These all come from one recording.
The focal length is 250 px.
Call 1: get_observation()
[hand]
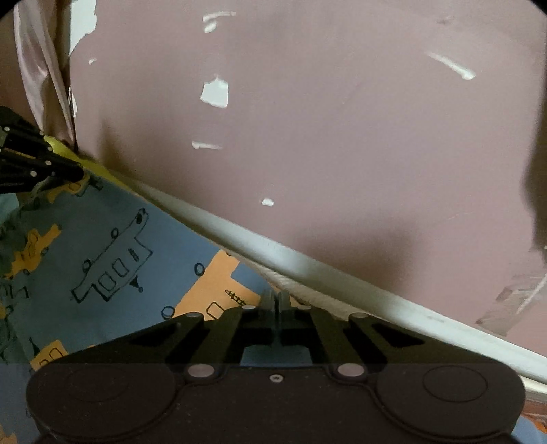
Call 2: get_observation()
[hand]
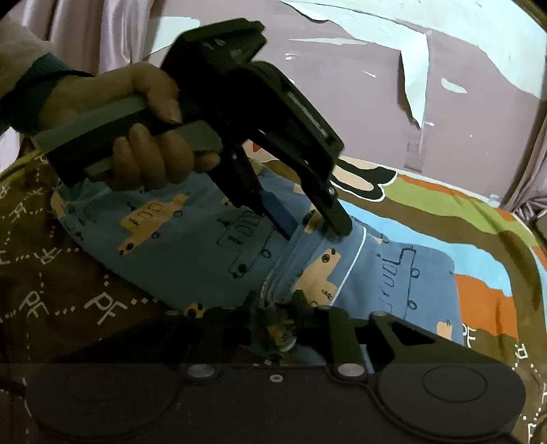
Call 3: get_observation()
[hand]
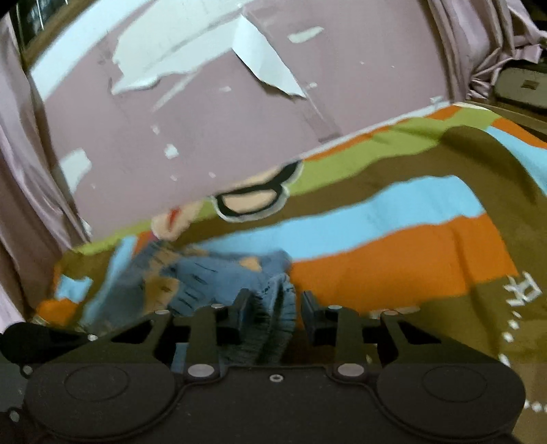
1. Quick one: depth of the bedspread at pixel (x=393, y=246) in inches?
7.9 inches
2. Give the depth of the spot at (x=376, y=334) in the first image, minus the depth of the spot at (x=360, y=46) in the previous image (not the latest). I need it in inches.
-11.3 inches
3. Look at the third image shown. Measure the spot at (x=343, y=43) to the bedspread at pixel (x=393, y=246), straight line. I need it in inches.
15.6 inches
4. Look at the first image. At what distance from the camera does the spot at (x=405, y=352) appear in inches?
2.4 inches
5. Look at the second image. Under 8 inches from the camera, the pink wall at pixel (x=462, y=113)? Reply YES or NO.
NO
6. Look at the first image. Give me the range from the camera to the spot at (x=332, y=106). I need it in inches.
5.7 inches
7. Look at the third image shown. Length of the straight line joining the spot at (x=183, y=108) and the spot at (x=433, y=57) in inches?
20.8 inches
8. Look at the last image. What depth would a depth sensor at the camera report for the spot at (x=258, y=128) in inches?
17.9 inches
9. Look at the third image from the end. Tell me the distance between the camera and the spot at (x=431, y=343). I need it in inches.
2.5 inches
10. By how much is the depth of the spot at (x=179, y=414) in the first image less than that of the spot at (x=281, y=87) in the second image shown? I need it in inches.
3.8 inches
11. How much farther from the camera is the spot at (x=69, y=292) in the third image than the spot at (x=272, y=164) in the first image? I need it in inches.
8.8 inches
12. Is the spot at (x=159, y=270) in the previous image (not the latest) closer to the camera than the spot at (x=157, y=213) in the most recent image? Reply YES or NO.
YES
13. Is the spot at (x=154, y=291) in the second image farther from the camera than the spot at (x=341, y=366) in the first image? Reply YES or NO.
YES
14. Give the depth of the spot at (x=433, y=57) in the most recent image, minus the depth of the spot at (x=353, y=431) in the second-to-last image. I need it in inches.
12.7 inches
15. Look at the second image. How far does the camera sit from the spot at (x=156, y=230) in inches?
8.9 inches
